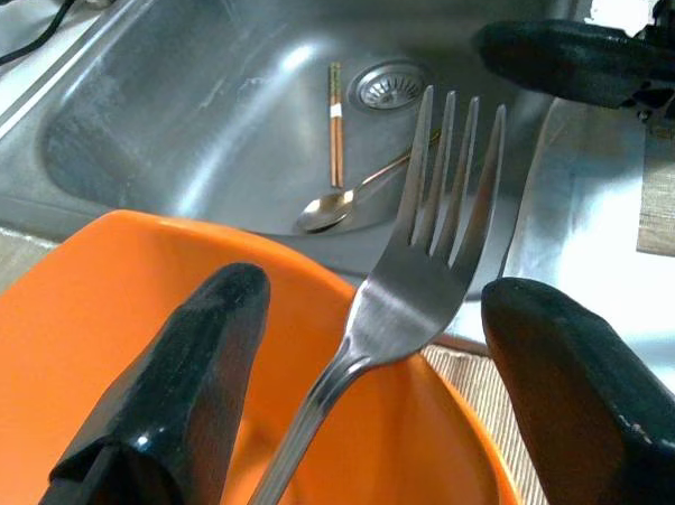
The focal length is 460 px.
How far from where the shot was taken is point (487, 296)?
10.0 centimetres

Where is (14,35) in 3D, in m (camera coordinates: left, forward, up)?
(0.309, 0.431, 0.208)

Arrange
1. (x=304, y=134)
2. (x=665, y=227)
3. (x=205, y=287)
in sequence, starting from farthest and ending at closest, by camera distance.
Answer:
(x=304, y=134)
(x=665, y=227)
(x=205, y=287)

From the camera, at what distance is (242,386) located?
0.287 feet

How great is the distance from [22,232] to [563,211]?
1.049ft

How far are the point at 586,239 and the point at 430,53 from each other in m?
0.475

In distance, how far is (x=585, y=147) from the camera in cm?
21.3

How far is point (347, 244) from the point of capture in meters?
0.221

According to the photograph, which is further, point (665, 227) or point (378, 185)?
point (378, 185)

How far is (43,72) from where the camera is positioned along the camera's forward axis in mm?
410

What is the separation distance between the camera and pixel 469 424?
0.130 metres

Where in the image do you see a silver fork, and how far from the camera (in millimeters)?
(424,272), 127 millimeters

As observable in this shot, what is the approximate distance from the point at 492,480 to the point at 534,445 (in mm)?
47

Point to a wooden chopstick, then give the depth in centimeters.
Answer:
(335, 115), 56.6 centimeters

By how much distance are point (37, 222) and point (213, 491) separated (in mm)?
289

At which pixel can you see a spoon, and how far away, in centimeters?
[351,199], 47.9 centimeters

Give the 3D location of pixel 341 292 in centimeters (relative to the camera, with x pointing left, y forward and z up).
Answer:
(-0.1, 13.1, -1.2)

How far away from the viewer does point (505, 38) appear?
17.9cm

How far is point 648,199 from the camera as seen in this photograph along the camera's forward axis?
0.631 feet

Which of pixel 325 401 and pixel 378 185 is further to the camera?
pixel 378 185
